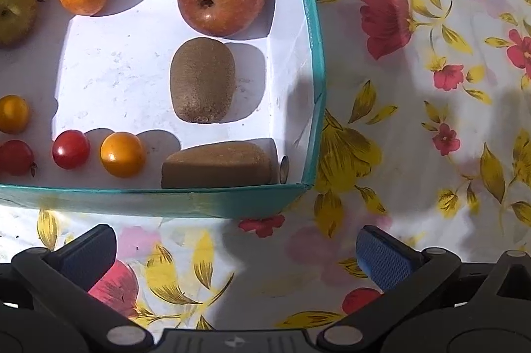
I'd like to know the width of the kiwi at pixel [203, 64]. [m] Answer: 0.047 m.
what depth is the flowered cloth at pixel [469, 135] at
[m] Answer: 0.288 m.
How far away from the viewer does the teal box at pixel [96, 75] sit? [m] Answer: 0.285 m.
